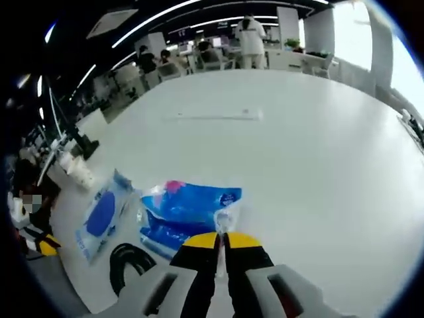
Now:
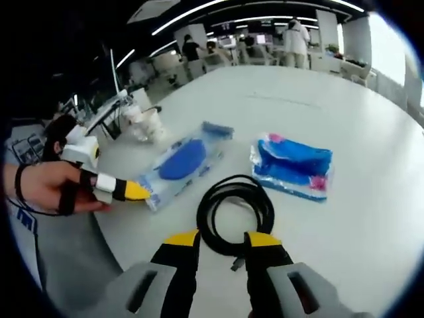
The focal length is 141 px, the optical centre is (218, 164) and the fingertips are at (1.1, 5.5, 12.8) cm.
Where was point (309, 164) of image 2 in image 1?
[192, 223]
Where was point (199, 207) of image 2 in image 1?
[109, 266]
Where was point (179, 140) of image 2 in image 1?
[100, 190]
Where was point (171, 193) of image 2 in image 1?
[95, 250]
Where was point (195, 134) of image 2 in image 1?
[111, 183]
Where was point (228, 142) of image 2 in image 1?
[130, 194]
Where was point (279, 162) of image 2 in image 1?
[164, 223]
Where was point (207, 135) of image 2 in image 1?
[116, 186]
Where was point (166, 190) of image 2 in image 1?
[91, 246]
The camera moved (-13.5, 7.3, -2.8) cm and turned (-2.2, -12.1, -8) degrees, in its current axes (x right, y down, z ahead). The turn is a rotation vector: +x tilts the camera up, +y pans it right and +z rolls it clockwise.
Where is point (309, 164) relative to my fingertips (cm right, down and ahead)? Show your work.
Same point in image 1: (192, 223)
Lens distortion: too large to triangulate
Depth ≈ 17.9 cm
Right of the camera ≈ 13.6 cm
Down from the camera ≈ 0.0 cm
From the fingertips = (right, down, depth) − fingertips = (13.6, 0.0, 17.9) − (1.1, 5.5, 12.8) = (12.5, -5.5, 5.1) cm
Between the fingers? no
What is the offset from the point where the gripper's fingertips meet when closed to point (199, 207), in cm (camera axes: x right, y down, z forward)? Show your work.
Same point in image 1: (109, 266)
Lens distortion: too large to triangulate
Depth ≈ 19.6 cm
Right of the camera ≈ -2.8 cm
Down from the camera ≈ 6.1 cm
From the fingertips = (right, down, depth) − fingertips = (-2.8, 6.1, 19.6) − (1.1, 5.5, 12.8) = (-3.9, 0.6, 6.8) cm
Between the fingers? no
